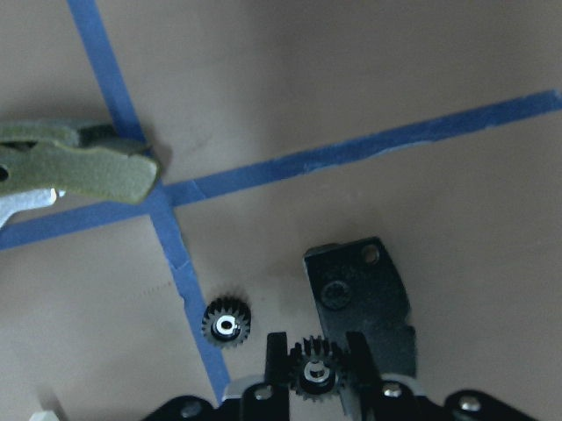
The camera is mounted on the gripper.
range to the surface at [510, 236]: 7.4 inches.
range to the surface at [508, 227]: 7.3 inches.
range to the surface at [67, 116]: 6.4 inches.
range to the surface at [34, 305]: 7.2 inches.
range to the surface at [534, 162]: 7.1 inches.
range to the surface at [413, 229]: 7.2 inches.
